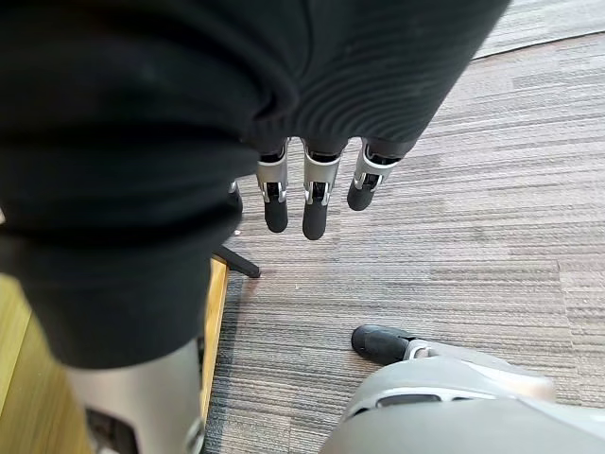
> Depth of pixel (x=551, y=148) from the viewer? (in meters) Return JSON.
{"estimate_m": 0.514}
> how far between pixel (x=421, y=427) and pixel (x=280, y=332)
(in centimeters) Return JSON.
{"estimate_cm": 49.1}
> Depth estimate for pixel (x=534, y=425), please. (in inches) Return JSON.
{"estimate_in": 3.7}
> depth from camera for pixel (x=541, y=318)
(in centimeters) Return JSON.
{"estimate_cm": 44.3}
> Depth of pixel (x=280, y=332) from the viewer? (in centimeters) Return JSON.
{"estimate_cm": 57.1}
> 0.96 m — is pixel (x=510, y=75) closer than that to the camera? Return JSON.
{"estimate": true}
